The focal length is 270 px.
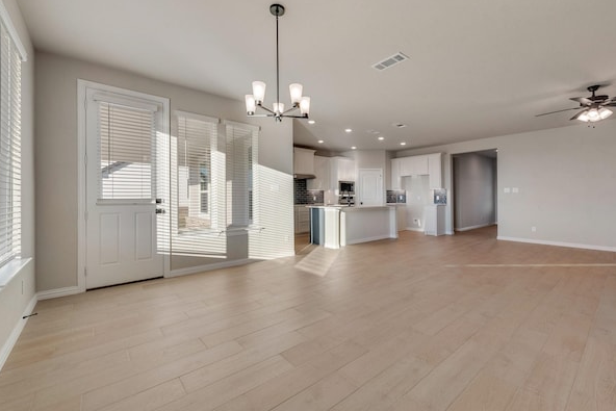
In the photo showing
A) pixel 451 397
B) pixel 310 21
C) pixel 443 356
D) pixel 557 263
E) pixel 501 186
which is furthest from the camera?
pixel 501 186

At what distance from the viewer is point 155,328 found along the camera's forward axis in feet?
8.07

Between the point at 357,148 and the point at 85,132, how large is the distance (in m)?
7.28

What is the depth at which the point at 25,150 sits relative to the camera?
2.73 m

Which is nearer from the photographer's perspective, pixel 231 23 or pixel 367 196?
pixel 231 23

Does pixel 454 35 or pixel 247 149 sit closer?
pixel 454 35

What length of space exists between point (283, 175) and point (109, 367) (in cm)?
377

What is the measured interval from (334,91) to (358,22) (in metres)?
1.68

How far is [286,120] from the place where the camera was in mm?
5187

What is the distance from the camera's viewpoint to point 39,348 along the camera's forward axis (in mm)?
2163

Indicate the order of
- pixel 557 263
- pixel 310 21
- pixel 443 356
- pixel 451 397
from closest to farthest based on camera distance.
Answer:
1. pixel 451 397
2. pixel 443 356
3. pixel 310 21
4. pixel 557 263

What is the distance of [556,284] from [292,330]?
3522 millimetres

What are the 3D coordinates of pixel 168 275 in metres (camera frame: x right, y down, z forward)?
(-2.02, 1.00, 3.98)

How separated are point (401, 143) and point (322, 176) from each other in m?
2.69

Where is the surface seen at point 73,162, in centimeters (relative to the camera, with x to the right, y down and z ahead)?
(-281, -52, 329)

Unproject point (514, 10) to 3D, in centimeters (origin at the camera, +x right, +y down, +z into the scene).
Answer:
(181, -171, 230)

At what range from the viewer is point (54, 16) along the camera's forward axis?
252 centimetres

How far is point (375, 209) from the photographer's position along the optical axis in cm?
703

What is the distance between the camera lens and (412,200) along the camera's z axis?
926cm

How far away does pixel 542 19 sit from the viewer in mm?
2407

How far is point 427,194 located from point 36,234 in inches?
358

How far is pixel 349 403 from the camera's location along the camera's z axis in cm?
153

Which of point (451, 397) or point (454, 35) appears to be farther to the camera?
point (454, 35)
